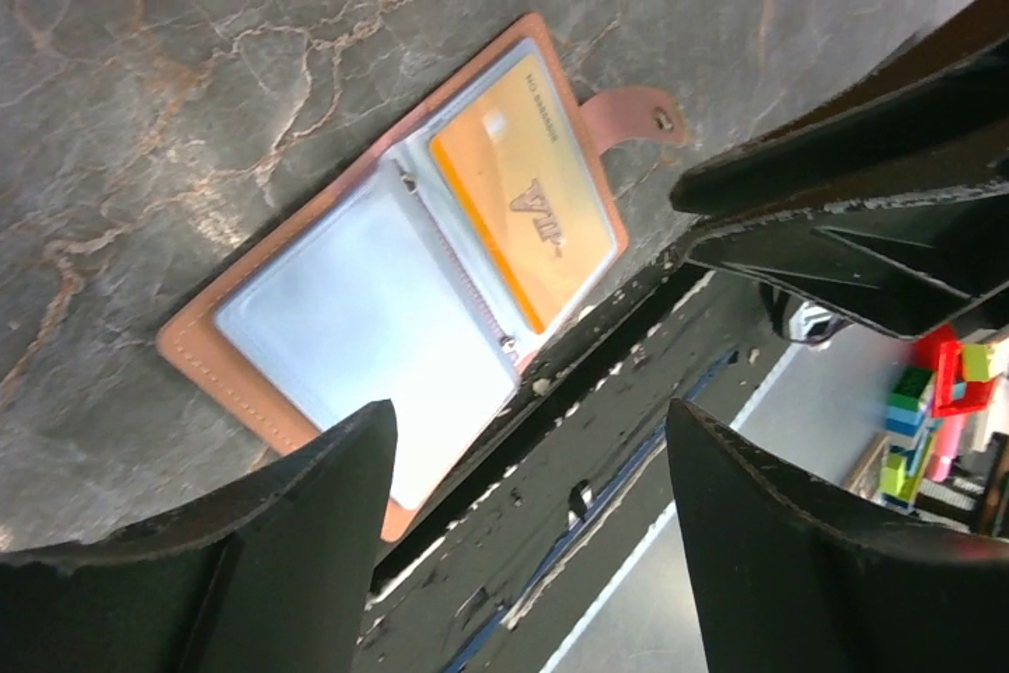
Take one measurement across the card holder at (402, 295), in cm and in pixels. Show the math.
True size ≈ 15.8 cm
Edge pixels: (270, 445), (566, 84)
Apparent size = √((566 - 270)² + (445 - 84)²) = 467 px
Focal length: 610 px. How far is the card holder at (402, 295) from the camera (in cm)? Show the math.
Depth = focal length · true size / apparent size = 610 · 15.8 / 467 = 20.6 cm
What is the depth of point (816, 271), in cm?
18.2
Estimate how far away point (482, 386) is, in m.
0.220
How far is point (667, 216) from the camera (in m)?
0.298
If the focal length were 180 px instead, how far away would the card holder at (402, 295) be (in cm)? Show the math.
Depth = focal length · true size / apparent size = 180 · 15.8 / 467 = 6.1 cm
